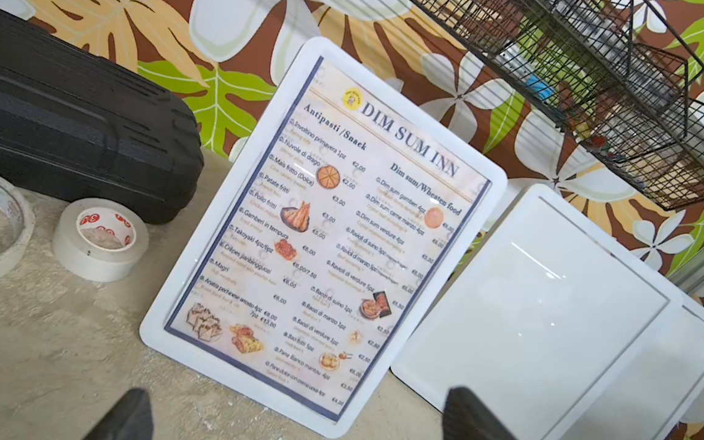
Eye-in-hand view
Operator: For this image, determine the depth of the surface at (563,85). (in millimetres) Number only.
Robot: 599
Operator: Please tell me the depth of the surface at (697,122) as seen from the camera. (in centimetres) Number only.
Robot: 65.6
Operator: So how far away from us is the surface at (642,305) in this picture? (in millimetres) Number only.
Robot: 423
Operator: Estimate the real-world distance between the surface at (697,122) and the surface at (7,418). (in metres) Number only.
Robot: 0.845
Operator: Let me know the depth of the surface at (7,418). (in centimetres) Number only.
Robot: 19.5
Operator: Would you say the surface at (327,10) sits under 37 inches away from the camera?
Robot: Yes.
